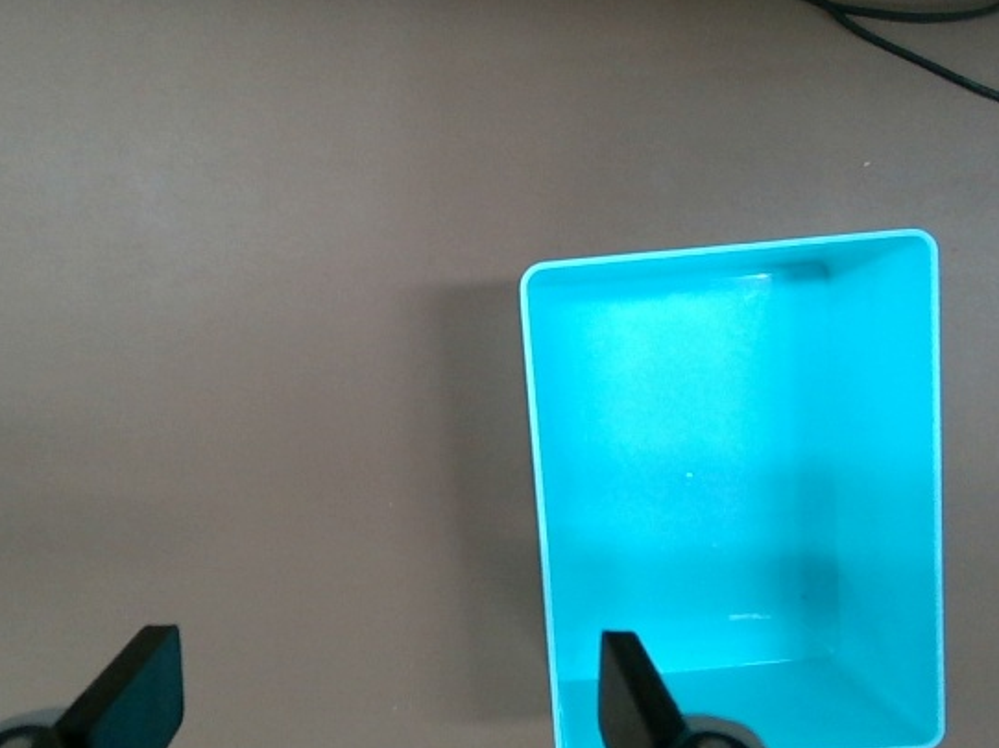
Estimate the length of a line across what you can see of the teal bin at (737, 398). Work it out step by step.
True size: about 25.0 cm
Edges: (539, 520), (939, 489)
Size in the image = sqrt((939 - 539)^2 + (520 - 489)^2) = 401 px
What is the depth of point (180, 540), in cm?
52.7
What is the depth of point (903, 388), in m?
0.45
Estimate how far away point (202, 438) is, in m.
0.52
